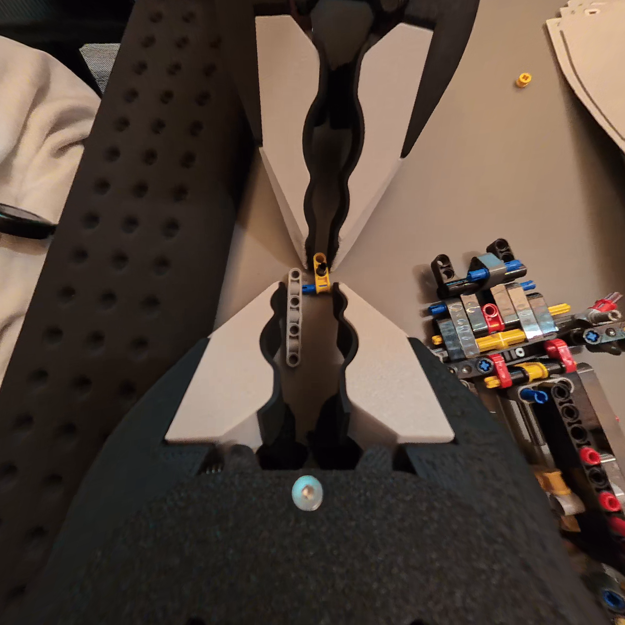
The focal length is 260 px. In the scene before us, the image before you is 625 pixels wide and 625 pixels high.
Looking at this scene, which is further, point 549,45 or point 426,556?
point 549,45

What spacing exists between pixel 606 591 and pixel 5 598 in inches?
9.44

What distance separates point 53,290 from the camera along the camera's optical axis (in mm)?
139

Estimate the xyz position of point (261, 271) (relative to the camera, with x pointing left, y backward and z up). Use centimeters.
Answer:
(3.1, -15.9, 2.5)

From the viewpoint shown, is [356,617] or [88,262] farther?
[88,262]

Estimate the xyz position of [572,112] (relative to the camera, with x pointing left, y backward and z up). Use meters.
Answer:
(-0.171, -0.173, 0.132)

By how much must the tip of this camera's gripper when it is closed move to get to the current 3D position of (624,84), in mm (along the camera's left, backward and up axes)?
(-206, -20, 135)

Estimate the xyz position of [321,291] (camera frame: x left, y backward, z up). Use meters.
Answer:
(-0.005, -0.151, 0.012)

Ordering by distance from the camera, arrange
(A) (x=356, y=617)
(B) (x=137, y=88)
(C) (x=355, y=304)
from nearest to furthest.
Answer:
(A) (x=356, y=617) < (C) (x=355, y=304) < (B) (x=137, y=88)

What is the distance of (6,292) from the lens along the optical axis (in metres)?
0.15

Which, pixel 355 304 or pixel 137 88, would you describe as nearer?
pixel 355 304

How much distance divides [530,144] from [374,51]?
13.8cm

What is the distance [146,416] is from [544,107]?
10.90 inches

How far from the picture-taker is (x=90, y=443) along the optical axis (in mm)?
122

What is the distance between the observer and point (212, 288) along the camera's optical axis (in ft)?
0.48

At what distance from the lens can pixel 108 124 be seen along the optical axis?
0.16 m

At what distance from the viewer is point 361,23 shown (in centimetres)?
10.7

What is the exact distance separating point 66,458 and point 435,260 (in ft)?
0.68

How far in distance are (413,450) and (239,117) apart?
19.6 centimetres

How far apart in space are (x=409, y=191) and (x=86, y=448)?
0.729ft

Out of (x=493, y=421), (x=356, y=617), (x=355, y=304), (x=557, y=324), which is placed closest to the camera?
(x=356, y=617)

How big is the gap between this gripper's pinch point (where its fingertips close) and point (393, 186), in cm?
8.6

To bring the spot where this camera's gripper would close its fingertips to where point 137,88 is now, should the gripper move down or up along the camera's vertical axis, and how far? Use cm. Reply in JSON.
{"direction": "up", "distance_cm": 12.4}

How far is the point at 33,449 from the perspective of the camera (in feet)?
0.40

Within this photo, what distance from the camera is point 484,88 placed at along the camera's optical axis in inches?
7.06

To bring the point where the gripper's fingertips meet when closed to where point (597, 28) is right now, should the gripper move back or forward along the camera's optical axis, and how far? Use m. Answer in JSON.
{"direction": "forward", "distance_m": 0.031}

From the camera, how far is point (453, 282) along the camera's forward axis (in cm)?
13.7
